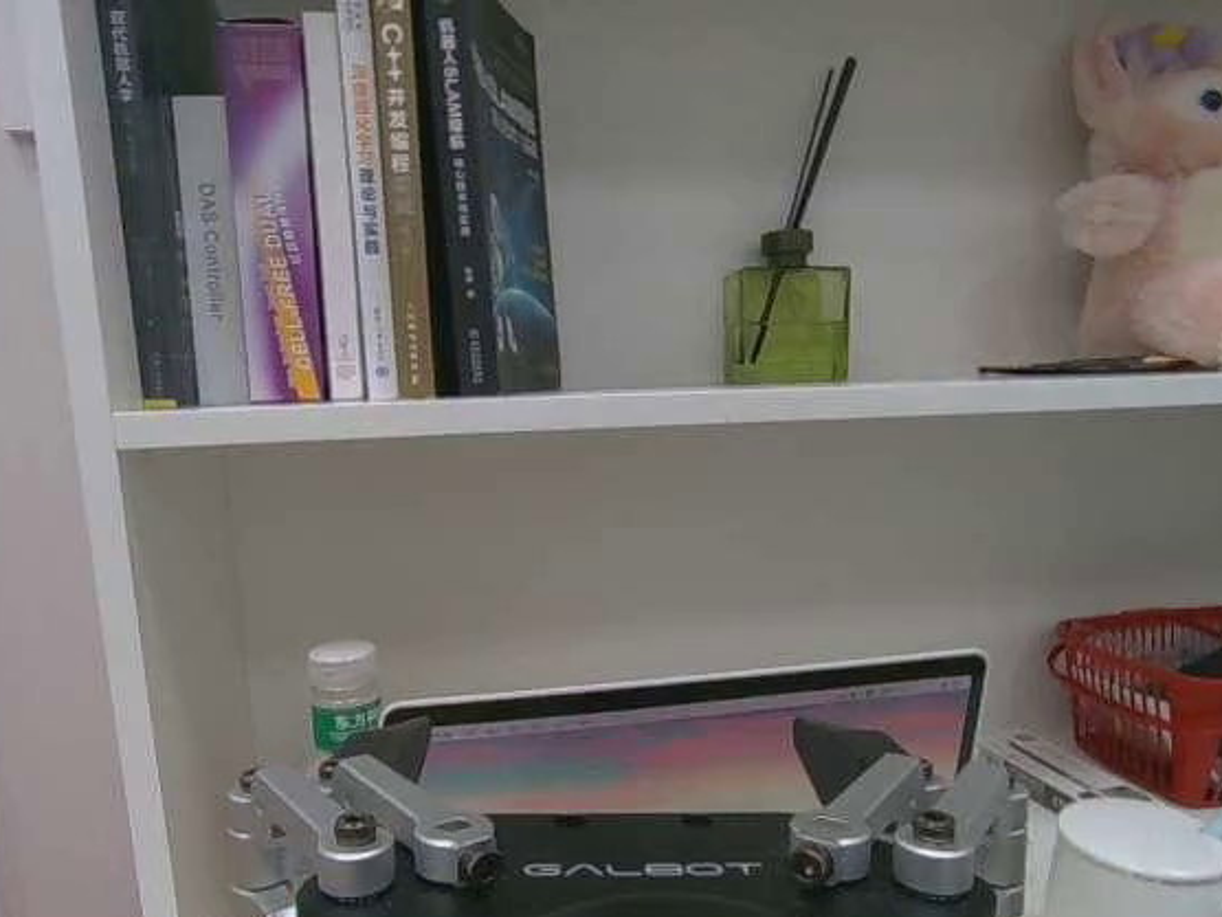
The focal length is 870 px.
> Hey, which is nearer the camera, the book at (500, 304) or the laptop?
The laptop.
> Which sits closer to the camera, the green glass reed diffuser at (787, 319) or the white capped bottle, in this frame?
The white capped bottle.
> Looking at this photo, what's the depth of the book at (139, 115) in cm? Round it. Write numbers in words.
Forty-four centimetres.
